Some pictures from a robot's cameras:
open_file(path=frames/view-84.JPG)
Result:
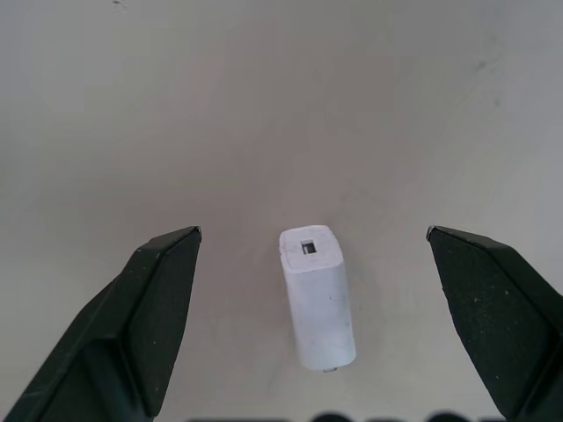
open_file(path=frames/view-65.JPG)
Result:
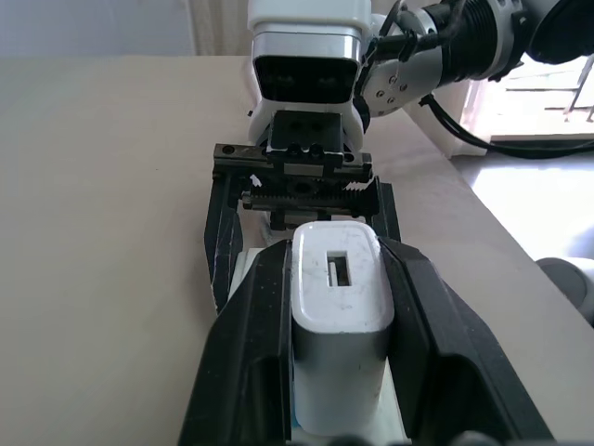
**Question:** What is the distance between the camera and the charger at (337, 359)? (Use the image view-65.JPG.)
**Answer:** 7.6 cm.

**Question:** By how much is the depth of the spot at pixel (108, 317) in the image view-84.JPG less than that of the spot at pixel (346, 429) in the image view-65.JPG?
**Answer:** 3.3 cm.

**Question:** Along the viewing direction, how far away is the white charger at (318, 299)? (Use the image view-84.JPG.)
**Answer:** 12.5 cm.

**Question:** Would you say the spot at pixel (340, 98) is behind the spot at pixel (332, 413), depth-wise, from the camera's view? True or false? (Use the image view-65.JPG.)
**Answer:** True.

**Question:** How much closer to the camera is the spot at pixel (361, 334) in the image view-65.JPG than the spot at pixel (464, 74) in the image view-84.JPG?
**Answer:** 6.2 cm.

